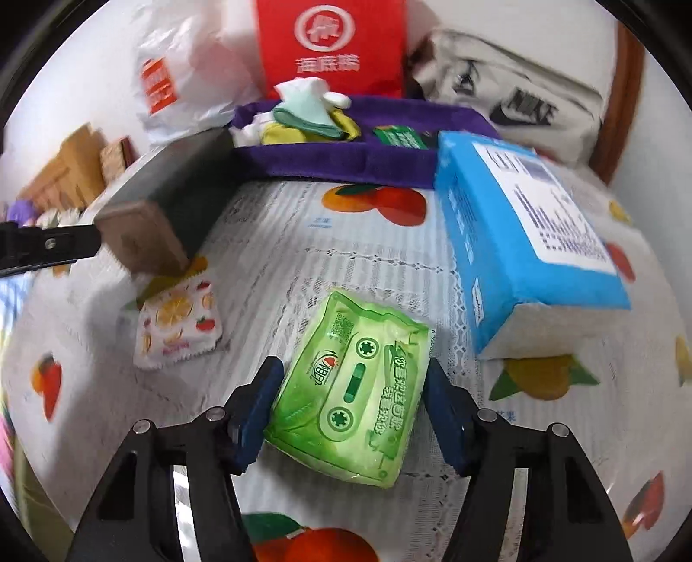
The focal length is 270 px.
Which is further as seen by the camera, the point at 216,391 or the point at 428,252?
the point at 428,252

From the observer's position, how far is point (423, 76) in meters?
0.31

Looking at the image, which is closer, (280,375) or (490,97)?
(280,375)

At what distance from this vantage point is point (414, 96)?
13.88 inches

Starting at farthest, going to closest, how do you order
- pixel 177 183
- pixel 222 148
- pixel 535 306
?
pixel 222 148, pixel 177 183, pixel 535 306

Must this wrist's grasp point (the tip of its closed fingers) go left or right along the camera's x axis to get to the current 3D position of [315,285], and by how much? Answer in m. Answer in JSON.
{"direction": "left", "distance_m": 0.022}

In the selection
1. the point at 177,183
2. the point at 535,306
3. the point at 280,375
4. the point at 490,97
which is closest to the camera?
the point at 535,306

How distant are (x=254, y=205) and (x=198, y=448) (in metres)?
0.20

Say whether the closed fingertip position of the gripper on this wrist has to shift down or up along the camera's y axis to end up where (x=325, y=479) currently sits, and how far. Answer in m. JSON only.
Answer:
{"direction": "down", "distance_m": 0.044}

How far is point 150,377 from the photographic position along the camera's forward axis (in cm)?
11.8

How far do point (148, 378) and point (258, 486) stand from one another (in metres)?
0.09

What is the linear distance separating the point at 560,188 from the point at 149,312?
11.45 inches

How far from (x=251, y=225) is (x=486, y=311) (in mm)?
172

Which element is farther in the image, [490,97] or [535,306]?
[490,97]

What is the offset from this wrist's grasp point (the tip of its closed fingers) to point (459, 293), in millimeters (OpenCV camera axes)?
(64, -37, 23)

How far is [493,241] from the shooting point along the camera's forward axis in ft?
0.33

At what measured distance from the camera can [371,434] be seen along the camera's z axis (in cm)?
8.6

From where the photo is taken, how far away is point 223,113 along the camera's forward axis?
0.33 meters

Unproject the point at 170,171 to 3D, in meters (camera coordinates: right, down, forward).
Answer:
(-0.126, -0.085, 0.139)

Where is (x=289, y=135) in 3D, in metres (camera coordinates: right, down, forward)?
(-0.059, -0.150, 0.216)

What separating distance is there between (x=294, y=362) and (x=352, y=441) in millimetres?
38

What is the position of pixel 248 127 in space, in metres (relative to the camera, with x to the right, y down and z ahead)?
(-0.122, -0.197, 0.254)

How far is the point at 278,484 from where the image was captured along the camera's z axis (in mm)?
92

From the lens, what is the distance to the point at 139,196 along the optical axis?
0.407 feet

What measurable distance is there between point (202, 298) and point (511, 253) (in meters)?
0.17

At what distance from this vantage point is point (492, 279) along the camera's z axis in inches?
4.05

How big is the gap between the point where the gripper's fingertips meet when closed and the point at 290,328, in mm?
40
